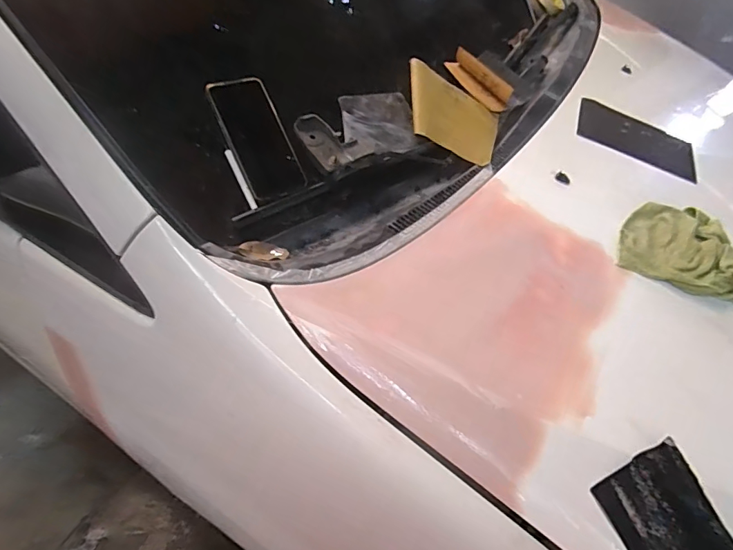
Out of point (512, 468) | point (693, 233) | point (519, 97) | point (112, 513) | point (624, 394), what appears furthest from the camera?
point (112, 513)

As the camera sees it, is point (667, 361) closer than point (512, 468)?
No

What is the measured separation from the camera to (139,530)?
135.7cm

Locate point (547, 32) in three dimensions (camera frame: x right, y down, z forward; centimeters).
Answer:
(46.3, -62.2, 117.2)

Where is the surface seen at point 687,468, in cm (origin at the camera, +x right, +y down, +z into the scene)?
(35.0, 21.1, 50.0)

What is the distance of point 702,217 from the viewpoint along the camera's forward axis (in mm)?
718

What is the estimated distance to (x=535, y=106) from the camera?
88.2cm

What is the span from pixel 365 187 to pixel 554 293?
0.30m

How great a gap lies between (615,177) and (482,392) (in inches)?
19.19

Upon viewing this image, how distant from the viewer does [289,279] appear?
536mm

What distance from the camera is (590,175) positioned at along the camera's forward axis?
0.76 meters

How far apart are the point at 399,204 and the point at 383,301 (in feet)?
0.63

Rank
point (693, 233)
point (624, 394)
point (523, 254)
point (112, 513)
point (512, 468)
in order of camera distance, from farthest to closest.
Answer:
point (112, 513) → point (693, 233) → point (523, 254) → point (624, 394) → point (512, 468)

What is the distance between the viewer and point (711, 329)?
2.035 feet

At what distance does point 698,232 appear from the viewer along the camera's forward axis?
0.70m

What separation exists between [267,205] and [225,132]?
11.0 cm

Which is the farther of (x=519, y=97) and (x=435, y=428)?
(x=519, y=97)

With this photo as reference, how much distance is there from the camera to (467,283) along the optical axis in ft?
1.89

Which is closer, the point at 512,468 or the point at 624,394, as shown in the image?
the point at 512,468

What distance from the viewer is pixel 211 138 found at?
0.59 metres

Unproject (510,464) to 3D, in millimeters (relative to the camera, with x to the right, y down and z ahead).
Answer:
(151, 199, 481)

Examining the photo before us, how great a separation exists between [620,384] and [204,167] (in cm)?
56.7

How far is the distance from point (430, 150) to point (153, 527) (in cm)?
136.3
